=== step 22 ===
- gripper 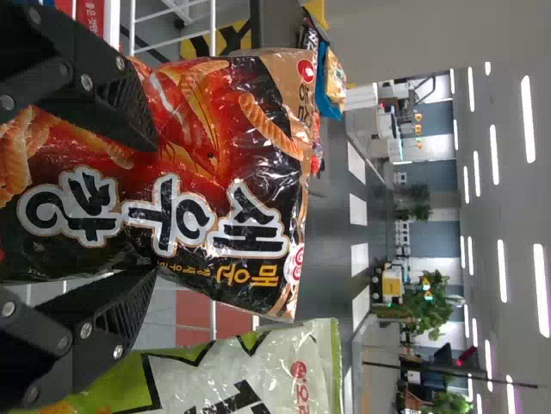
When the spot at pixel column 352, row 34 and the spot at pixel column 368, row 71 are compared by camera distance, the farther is the spot at pixel column 368, row 71.
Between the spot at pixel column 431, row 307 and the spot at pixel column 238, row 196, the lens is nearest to the spot at pixel column 238, row 196.
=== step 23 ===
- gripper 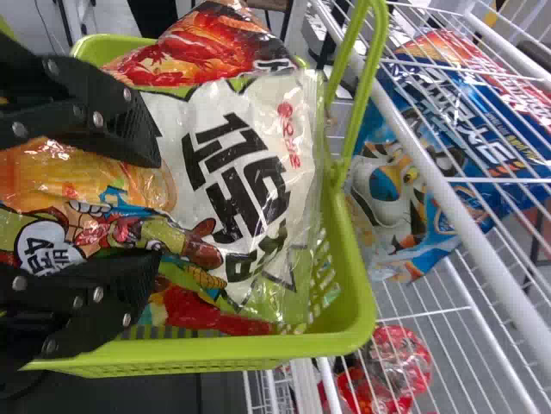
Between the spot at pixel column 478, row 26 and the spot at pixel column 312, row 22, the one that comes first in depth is the spot at pixel column 478, row 26.
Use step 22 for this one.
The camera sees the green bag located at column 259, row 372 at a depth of 19.6 centimetres.
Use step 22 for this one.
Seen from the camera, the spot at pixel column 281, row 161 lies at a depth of 18.1 centimetres.
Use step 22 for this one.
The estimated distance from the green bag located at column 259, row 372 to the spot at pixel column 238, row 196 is 10.4 centimetres.
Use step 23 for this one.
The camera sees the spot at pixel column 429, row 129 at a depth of 40.3 centimetres.
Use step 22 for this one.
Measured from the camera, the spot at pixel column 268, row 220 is 17.8 centimetres away.
